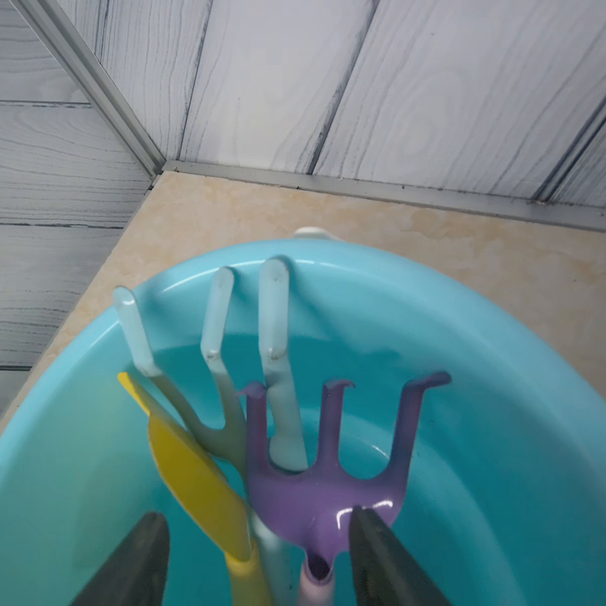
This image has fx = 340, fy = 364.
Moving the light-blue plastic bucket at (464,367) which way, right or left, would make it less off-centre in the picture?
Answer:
left
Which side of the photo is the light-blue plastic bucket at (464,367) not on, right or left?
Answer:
left
